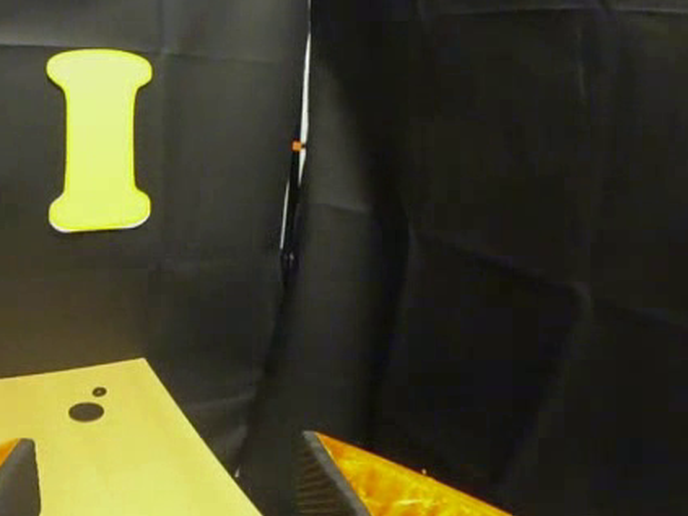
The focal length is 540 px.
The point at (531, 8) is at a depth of 24 inches.
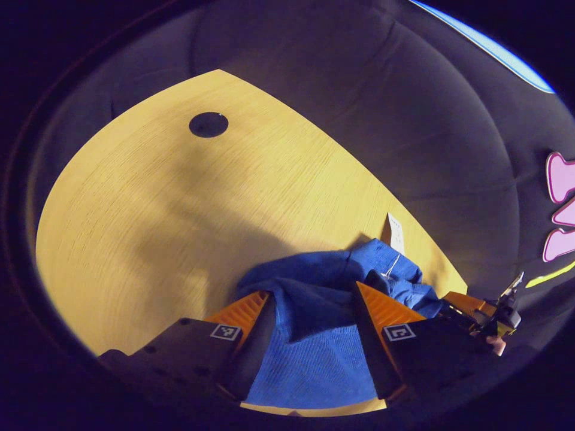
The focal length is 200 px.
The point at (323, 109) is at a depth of 11 inches.
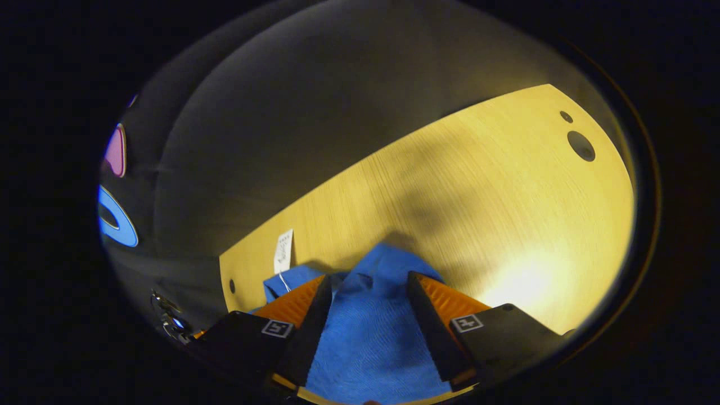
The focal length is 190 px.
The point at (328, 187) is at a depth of 11 inches.
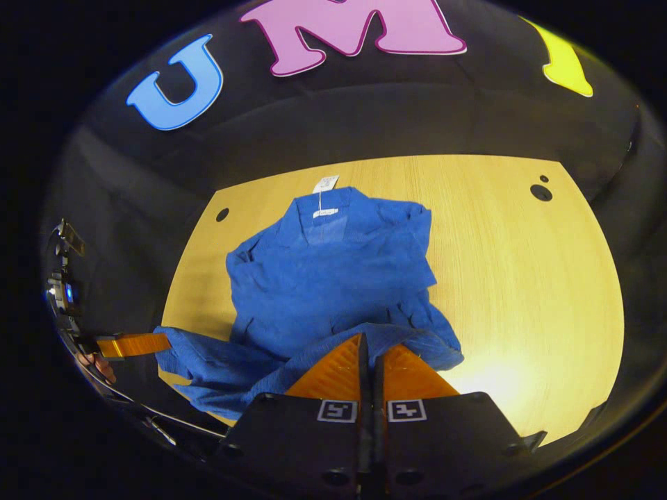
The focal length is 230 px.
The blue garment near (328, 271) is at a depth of 14 inches.
